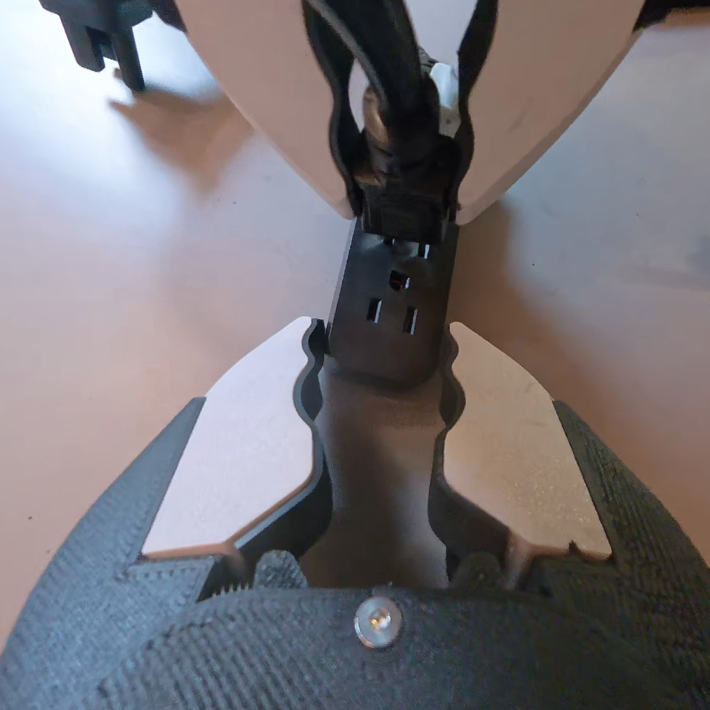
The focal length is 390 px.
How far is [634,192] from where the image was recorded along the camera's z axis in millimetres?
179

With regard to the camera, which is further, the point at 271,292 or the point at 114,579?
the point at 271,292

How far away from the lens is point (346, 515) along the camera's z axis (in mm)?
139

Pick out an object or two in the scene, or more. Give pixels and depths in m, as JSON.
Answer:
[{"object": "table", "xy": [65, 291], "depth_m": 0.151}]

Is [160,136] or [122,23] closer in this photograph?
[122,23]

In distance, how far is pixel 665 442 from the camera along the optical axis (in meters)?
0.153

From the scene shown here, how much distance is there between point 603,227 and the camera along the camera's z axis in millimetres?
174

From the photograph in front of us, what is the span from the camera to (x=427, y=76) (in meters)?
0.069

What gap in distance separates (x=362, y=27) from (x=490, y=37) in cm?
2.4

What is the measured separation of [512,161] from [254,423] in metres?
0.078

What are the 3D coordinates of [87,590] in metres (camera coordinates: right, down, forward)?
(-0.038, 0.034, 0.059)

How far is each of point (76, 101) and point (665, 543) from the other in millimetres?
238

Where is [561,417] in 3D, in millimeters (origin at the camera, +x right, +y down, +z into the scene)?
(47, 14, 85)

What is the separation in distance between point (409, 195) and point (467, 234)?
0.082 m

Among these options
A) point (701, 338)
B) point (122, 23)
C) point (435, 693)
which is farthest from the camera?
point (701, 338)

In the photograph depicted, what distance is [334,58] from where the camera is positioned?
0.071 meters

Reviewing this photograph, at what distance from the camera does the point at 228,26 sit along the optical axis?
0.066m

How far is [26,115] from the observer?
0.544 feet
